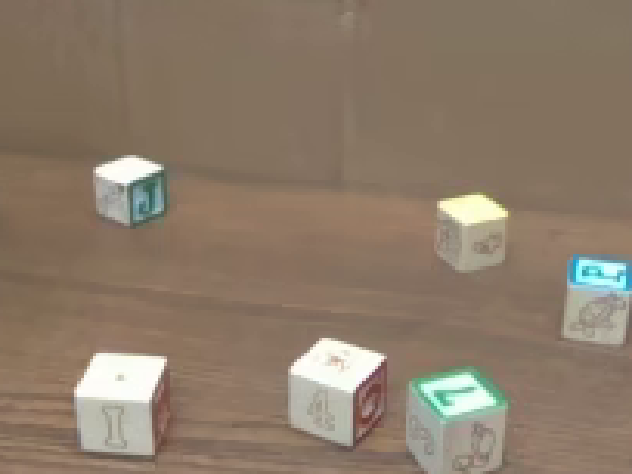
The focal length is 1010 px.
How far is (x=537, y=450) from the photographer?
405 millimetres

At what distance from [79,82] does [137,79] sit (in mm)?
44

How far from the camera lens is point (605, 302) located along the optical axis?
1.531 feet

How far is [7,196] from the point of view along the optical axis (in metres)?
0.634

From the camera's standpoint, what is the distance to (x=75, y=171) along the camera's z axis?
26.44 inches

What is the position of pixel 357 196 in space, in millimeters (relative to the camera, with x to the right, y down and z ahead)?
(27, -25, 635)

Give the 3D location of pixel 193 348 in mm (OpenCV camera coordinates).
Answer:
(-57, 53, 476)

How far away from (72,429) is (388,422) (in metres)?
0.132

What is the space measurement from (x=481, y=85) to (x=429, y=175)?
0.221 feet

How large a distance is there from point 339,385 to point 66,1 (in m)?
0.372

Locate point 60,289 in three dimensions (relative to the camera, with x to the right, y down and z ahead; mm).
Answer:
(-133, 28, 526)

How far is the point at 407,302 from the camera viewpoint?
0.516m

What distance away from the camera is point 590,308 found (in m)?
0.470

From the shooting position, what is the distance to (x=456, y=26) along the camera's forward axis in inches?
23.02

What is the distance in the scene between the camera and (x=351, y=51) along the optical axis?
0.610m

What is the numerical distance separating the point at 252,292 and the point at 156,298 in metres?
0.049

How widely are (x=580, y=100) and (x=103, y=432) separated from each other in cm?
34.0

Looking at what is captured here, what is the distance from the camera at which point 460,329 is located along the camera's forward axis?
0.490 meters
